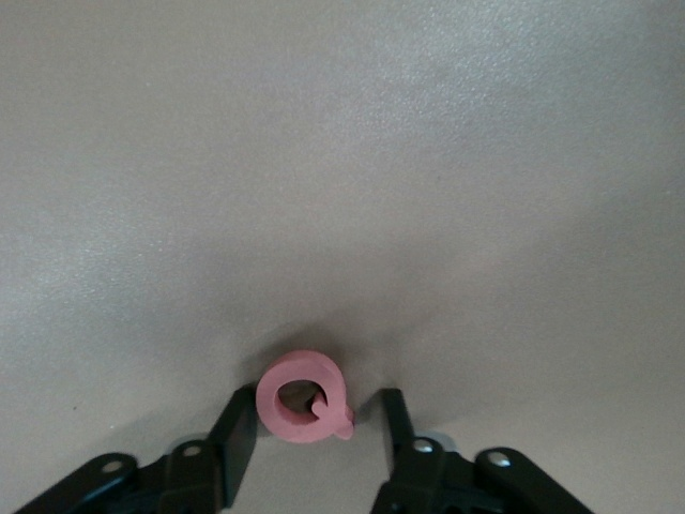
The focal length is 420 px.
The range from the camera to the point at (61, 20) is 135 millimetres.
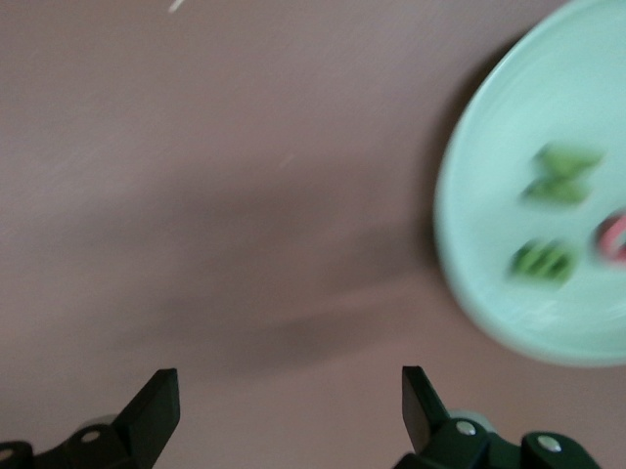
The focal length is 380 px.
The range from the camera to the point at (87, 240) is 235 millimetres.
